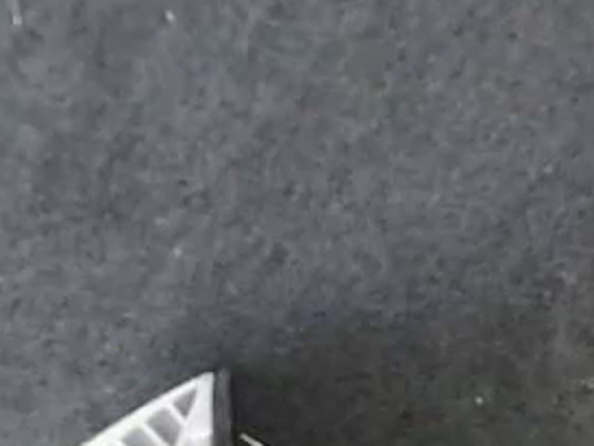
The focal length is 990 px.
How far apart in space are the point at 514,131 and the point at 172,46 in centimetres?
3.7

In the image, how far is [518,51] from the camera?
0.342ft

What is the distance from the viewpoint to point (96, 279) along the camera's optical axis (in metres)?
0.109

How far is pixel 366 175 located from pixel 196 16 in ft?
0.080

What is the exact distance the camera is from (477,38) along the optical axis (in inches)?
4.07

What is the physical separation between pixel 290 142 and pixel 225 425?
33 millimetres

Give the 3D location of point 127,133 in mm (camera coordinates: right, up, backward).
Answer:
(-18, 9, -104)

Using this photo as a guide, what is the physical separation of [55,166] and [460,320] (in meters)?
0.048

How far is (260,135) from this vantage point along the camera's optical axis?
0.344ft

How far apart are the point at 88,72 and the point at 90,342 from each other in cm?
3.0

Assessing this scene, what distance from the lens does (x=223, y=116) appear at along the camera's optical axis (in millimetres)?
104

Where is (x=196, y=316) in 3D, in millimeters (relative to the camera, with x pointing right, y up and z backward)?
(-11, -11, -111)

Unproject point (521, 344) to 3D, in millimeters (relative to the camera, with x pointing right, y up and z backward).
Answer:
(26, -14, -115)

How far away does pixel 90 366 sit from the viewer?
0.112 metres

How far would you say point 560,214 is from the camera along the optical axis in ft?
0.362

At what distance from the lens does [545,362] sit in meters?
0.116

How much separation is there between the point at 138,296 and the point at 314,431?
2.7 cm

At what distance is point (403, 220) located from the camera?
109 mm
